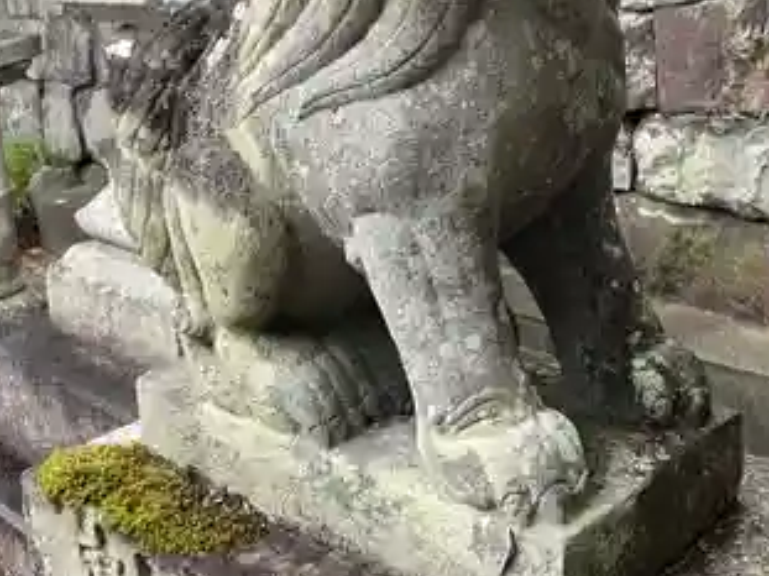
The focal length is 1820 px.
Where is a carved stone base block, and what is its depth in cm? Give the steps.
Location: (461, 537)
Endpoints: (149, 443), (683, 547)
Span in pixels = √((683 − 149)² + (547 − 443)²) = 544 px
Real span ≈ 49.4 cm
Depth = focal length × real span / span in pixels = 1820 × 49.4 / 544 = 165.3 cm
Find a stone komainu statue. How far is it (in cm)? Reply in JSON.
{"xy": [411, 53], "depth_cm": 157.9}
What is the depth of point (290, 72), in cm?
165.0
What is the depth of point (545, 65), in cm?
161.1
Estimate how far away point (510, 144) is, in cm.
161.0
